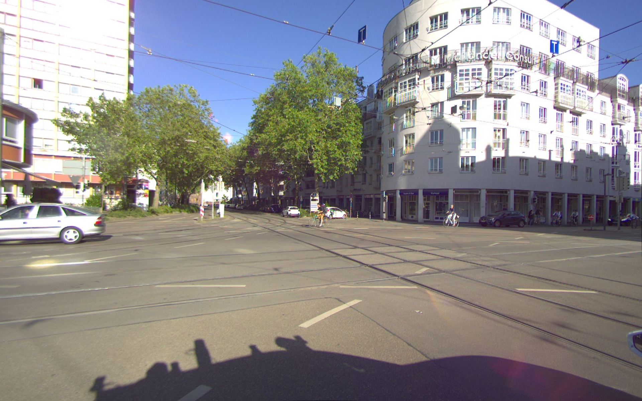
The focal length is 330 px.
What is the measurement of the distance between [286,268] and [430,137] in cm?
2889

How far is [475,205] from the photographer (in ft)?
119

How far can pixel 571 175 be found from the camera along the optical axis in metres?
38.6

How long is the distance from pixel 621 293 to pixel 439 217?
29870 millimetres

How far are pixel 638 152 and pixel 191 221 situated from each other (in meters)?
60.7

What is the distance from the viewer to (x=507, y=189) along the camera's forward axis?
33248 mm

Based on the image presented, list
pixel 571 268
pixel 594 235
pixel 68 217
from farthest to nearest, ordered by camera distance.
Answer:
pixel 594 235, pixel 68 217, pixel 571 268

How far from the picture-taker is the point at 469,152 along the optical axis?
3301cm

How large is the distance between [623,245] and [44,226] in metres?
22.3

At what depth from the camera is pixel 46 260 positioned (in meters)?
10.5

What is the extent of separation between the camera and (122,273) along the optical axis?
858 centimetres

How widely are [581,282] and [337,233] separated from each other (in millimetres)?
11830

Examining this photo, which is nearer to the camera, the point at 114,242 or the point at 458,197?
the point at 114,242

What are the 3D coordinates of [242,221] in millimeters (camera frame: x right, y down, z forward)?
(-7067, 1569, 28895)

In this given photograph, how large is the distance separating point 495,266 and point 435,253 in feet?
7.87

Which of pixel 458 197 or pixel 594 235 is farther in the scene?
pixel 458 197

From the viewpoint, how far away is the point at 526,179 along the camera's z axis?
34316 millimetres

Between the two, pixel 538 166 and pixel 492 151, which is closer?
pixel 492 151

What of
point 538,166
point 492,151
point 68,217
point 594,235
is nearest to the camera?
point 68,217

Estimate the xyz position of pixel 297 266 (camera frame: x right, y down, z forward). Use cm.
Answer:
(-74, 176, 954)

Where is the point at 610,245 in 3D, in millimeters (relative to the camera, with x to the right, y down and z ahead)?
(12007, 1705, 13778)

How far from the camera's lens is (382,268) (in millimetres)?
9031

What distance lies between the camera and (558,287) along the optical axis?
7.10m
